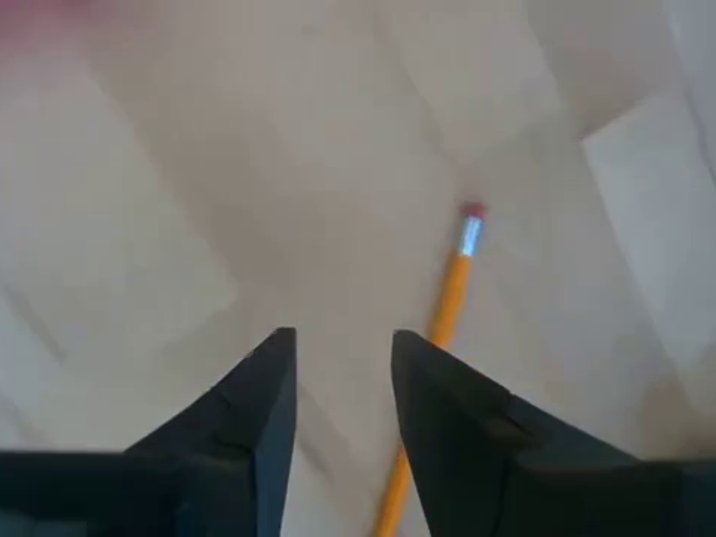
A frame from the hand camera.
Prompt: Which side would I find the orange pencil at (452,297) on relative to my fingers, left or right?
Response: right

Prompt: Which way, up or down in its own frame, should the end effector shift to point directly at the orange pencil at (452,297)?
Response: down

